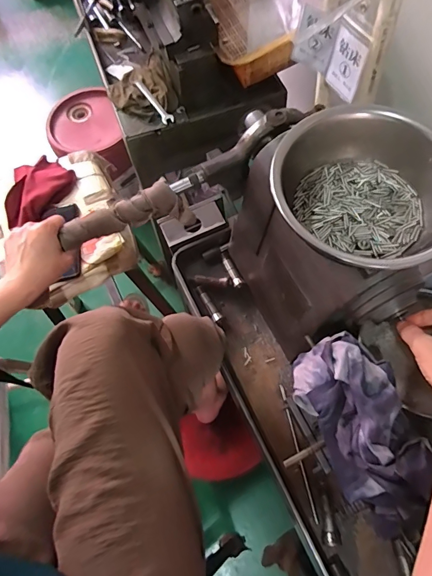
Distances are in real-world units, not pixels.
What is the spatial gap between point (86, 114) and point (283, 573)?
1565 millimetres

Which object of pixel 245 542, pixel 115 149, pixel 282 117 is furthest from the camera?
pixel 115 149

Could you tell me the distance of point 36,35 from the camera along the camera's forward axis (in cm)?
214.2

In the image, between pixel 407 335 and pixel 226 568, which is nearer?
pixel 407 335

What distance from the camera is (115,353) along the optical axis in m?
0.397

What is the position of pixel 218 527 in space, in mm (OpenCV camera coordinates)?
(6, 701, 1168)

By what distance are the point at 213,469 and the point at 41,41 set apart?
2.382 meters

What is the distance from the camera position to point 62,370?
0.402m

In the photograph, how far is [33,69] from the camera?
2086mm

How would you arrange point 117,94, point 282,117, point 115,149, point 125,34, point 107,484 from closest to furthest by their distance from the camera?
point 107,484, point 282,117, point 117,94, point 125,34, point 115,149

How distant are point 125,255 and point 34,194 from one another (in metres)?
0.220

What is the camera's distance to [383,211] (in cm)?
41.0

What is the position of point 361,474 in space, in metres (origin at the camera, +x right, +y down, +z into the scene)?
(0.138, 0.176, 0.378)

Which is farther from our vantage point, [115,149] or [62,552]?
[115,149]

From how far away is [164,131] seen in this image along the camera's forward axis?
0.854 meters

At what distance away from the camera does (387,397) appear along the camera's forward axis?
0.374 meters

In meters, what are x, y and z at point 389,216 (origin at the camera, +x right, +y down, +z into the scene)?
(0.181, -0.076, 0.408)

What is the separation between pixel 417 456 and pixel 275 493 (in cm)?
92.3

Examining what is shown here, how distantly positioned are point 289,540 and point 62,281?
96.5cm

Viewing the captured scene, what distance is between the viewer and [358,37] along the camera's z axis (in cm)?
51.1

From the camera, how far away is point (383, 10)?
0.463 m

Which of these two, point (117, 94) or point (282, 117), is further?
point (117, 94)

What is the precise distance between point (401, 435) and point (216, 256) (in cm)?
43.2
